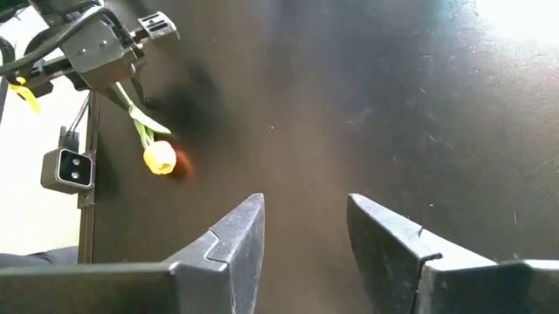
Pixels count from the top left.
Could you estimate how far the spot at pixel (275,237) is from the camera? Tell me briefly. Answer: 300 millimeters, roughly.
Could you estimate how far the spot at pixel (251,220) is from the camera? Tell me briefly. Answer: 79 millimeters, roughly.
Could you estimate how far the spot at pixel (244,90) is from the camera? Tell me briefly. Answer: 376 millimeters, roughly.
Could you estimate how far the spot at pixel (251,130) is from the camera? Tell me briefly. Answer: 352 millimeters, roughly.
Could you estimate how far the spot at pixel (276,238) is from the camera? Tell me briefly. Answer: 299 millimeters, roughly.
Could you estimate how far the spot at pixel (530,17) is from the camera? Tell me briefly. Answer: 326 millimeters, roughly.
